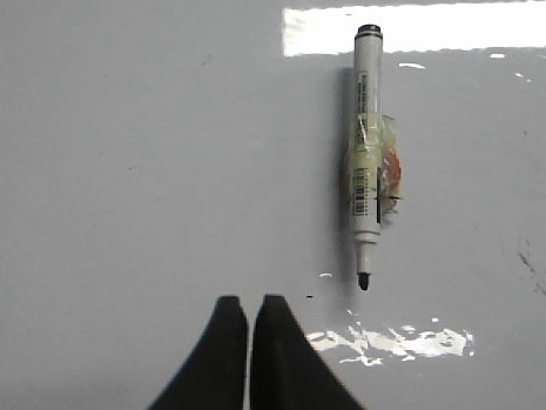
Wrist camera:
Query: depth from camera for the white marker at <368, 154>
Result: The white marker at <368, 154> lies at roughly 281 mm from the camera.
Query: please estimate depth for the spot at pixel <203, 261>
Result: The z-distance from the camera to the spot at pixel <203, 261> is 285 mm.
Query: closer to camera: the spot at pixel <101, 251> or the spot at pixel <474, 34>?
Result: Of the spot at pixel <101, 251> and the spot at pixel <474, 34>, nearest the camera position is the spot at pixel <101, 251>.
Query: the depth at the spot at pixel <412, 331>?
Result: In this image, the depth of the spot at pixel <412, 331> is roughly 285 mm.
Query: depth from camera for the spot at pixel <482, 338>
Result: Along the camera's viewing axis, the spot at pixel <482, 338> is 286 mm out.
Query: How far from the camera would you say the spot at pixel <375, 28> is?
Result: From where the picture was taken, the spot at pixel <375, 28> is about 298 mm away.
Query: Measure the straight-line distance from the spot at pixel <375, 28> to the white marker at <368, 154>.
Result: The 3D distance between the spot at pixel <375, 28> and the white marker at <368, 154> comes to 69 mm.
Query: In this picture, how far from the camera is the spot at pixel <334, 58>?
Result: Looking through the camera, the spot at pixel <334, 58> is about 322 mm away.
